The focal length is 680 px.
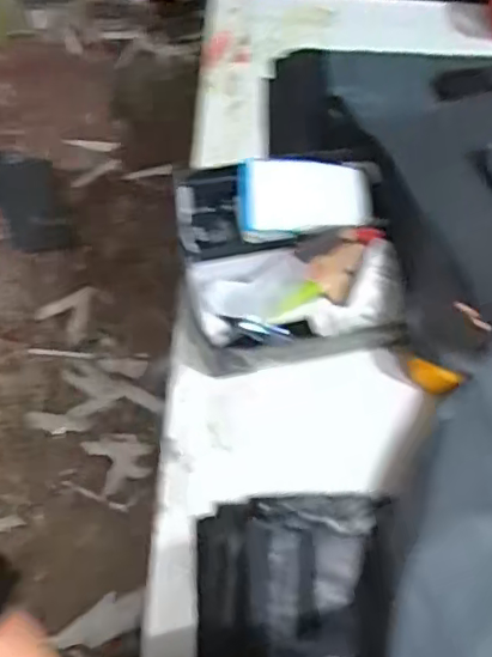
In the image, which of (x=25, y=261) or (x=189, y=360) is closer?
(x=189, y=360)

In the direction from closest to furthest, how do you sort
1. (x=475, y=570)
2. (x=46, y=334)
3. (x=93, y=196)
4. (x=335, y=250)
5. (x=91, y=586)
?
(x=475, y=570) → (x=335, y=250) → (x=91, y=586) → (x=46, y=334) → (x=93, y=196)

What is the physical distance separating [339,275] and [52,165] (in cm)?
150.7

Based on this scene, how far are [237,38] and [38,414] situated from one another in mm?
968

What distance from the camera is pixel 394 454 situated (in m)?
0.592

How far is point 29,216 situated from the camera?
186.8 centimetres

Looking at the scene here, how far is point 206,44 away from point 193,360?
406 mm

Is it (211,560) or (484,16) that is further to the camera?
(484,16)

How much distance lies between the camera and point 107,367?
156.1 cm

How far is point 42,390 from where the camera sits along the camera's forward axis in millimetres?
1535

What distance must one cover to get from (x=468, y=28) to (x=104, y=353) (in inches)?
41.11

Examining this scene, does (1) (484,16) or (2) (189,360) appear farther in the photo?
(1) (484,16)

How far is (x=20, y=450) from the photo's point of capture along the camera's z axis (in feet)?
4.891

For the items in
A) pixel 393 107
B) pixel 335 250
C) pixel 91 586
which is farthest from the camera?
pixel 91 586

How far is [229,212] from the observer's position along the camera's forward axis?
0.701m

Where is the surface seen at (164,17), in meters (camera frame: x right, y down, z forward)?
(-0.237, -0.907, 1.969)

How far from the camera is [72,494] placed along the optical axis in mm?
1462

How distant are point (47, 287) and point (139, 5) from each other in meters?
0.930

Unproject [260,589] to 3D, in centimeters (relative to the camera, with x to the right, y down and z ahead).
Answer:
(1.1, 19.7, 52.6)

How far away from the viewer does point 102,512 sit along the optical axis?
1.449 metres

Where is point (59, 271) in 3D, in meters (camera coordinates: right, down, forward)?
(-0.468, -0.145, 1.732)

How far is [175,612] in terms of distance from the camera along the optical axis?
0.540m

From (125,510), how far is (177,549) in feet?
2.992
